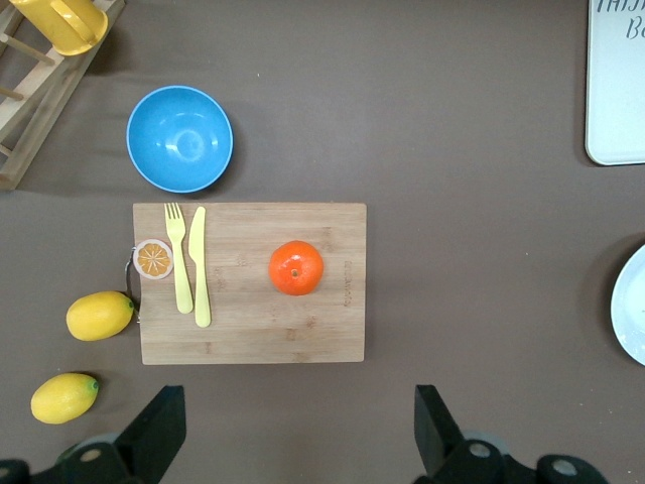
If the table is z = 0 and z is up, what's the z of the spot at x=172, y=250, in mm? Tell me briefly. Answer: It's 17 millimetres up.
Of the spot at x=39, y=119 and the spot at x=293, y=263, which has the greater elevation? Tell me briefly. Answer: It's the spot at x=293, y=263.
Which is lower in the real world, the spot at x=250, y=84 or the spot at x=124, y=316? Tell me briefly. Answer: It's the spot at x=250, y=84.
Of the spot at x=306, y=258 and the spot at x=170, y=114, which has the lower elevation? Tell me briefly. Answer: The spot at x=170, y=114 is lower.
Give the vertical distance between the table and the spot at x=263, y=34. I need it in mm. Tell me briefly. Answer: Its height is 0 millimetres.
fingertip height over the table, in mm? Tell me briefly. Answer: The drop is 419 millimetres.
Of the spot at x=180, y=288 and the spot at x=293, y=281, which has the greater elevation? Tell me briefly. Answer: The spot at x=293, y=281 is higher.
